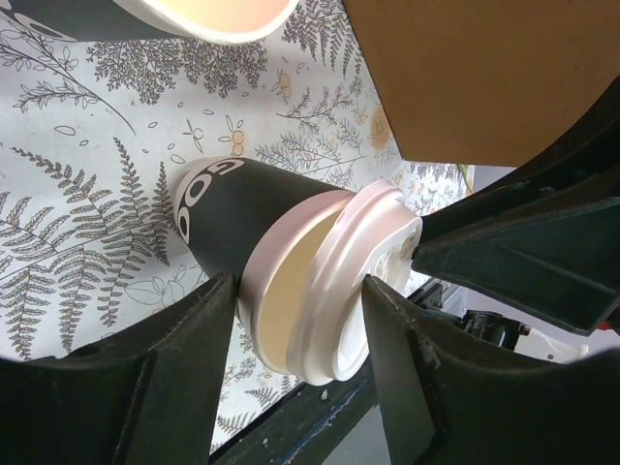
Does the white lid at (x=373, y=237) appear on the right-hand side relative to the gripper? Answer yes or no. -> yes
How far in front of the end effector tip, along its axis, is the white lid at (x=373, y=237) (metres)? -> 0.012 metres
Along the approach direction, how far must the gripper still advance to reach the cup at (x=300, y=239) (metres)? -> 0.008 metres
